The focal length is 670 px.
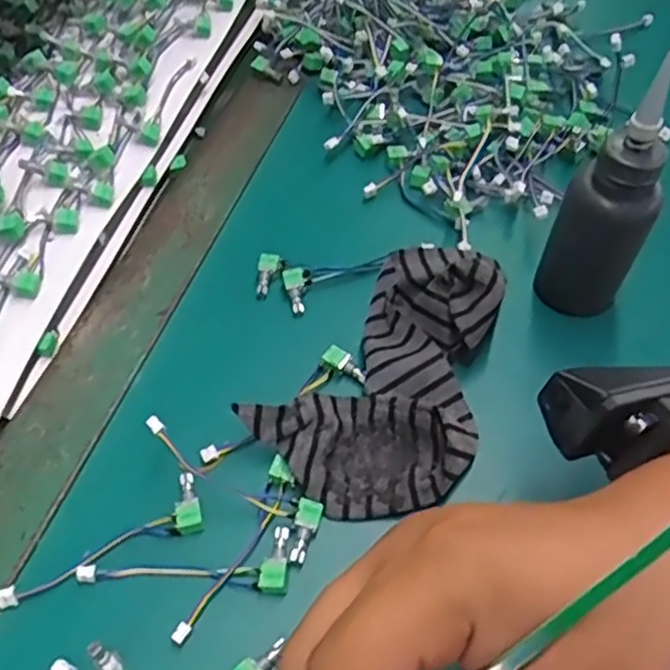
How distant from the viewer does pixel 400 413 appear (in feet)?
1.088

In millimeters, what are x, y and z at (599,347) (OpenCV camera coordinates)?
(159, 8, 404)

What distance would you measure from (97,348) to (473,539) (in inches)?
10.65

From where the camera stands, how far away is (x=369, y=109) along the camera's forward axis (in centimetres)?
50.1

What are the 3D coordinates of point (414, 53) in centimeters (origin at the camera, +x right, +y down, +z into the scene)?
(6.2, -21.7, 51.8)

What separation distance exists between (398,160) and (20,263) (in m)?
0.254

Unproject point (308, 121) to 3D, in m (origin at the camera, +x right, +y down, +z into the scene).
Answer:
(-0.020, -0.159, 0.502)

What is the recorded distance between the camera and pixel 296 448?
324mm

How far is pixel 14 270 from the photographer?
383 millimetres

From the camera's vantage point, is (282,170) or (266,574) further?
(282,170)

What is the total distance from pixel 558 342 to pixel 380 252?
121mm

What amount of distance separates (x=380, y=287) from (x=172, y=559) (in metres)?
0.180

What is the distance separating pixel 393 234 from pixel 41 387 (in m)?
0.231

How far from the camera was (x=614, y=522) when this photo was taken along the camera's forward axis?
0.614 feet

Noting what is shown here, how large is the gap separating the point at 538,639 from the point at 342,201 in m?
0.341

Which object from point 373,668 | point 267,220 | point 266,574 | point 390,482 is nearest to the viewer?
point 373,668

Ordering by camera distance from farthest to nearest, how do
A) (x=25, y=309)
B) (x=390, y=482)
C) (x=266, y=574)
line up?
(x=25, y=309), (x=390, y=482), (x=266, y=574)

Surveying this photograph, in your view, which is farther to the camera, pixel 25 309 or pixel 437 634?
pixel 25 309

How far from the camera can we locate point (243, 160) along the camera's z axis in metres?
0.473

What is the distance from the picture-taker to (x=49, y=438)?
13.43 inches

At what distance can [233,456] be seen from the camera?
1.108ft

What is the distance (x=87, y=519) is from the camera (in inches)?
12.55

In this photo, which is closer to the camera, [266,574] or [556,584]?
[556,584]
